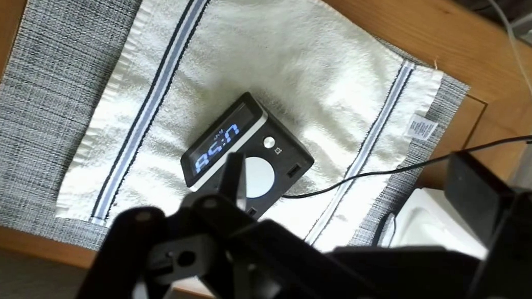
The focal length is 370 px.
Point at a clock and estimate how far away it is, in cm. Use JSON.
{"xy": [255, 152], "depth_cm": 33.3}
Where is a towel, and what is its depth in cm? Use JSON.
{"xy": [284, 43], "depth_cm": 37.8}
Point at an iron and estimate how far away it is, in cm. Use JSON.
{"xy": [431, 225], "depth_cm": 39.3}
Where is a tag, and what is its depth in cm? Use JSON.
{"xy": [421, 127], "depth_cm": 42.9}
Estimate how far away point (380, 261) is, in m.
0.092
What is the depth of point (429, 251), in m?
0.096
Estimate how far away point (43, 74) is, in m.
0.347
